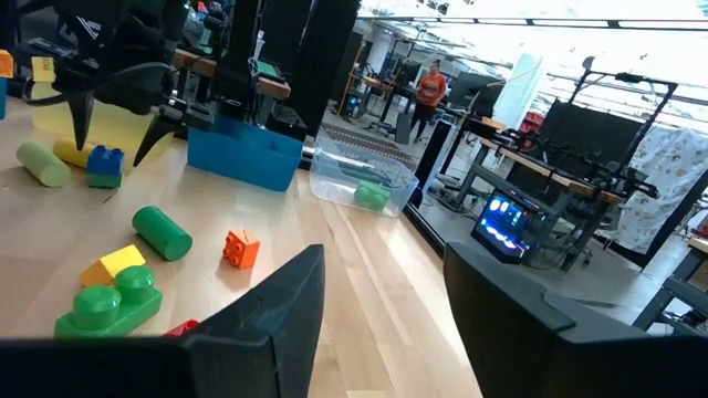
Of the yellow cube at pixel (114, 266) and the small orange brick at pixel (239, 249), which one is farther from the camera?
small orange brick

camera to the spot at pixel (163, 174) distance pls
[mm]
525

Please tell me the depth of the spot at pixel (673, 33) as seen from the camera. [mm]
3711

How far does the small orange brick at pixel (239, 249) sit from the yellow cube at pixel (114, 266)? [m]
0.120

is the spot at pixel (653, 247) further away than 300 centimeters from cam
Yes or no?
Yes.

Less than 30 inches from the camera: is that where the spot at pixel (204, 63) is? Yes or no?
Yes.

